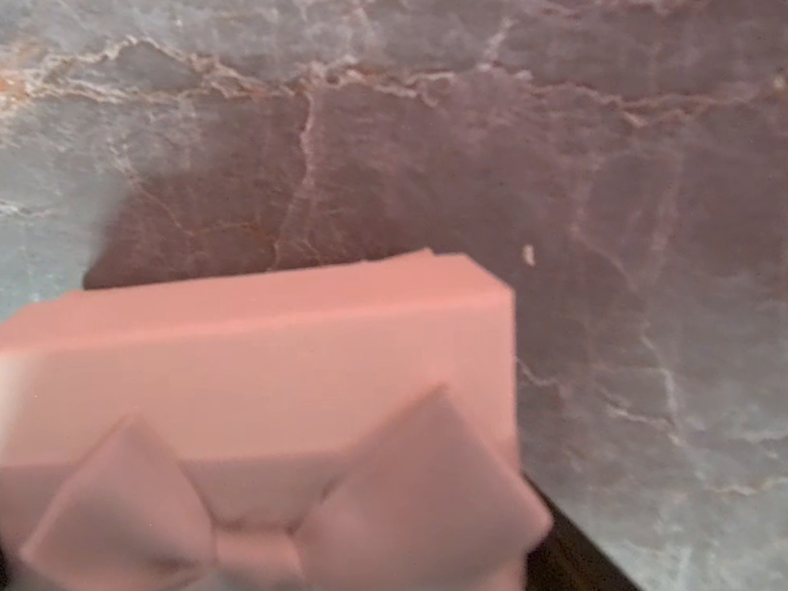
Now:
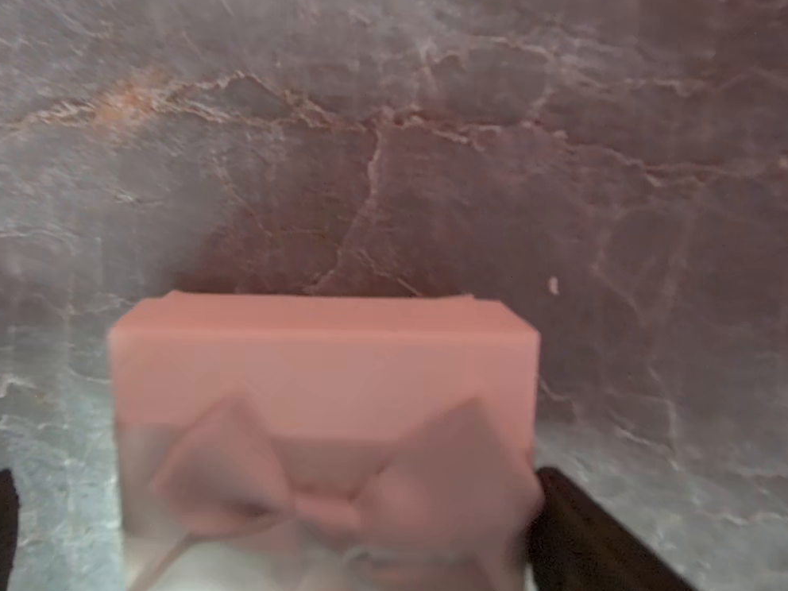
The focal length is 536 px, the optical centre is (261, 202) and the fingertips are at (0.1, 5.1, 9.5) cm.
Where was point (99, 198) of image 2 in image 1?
out of view
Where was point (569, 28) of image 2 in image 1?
out of view
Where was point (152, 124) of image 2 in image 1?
[29, 113]
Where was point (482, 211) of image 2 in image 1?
[440, 177]
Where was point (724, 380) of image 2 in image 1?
[725, 338]
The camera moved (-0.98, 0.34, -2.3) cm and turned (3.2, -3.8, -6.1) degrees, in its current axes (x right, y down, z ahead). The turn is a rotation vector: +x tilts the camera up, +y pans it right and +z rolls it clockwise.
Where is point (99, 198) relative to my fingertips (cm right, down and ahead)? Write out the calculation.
In image 1: out of view, so can't triangulate
Depth by eye ≈ 13.3 cm
Right of the camera = (x − centre x) × depth ÷ focal length = (99 − 261) × 13.3 ÷ 536 = -4.0 cm
Down from the camera = (y − centre y) × depth ÷ focal length = (198 − 202) × 13.3 ÷ 536 = -0.1 cm
From the fingertips = (right, down, depth) − fingertips = (-4.0, -0.1, 13.3) − (0.1, 5.1, 9.5) = (-4.1, -5.2, 3.8) cm
Between the fingers? no
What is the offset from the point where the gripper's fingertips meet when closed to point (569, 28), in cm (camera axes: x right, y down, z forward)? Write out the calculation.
In image 1: out of view, so can't triangulate
Depth by eye ≈ 12.0 cm
Right of the camera ≈ 6.9 cm
Down from the camera ≈ -3.6 cm
From the fingertips = (right, down, depth) − fingertips = (6.9, -3.6, 12.0) − (0.1, 5.1, 9.5) = (6.8, -8.7, 2.5) cm
Between the fingers? no
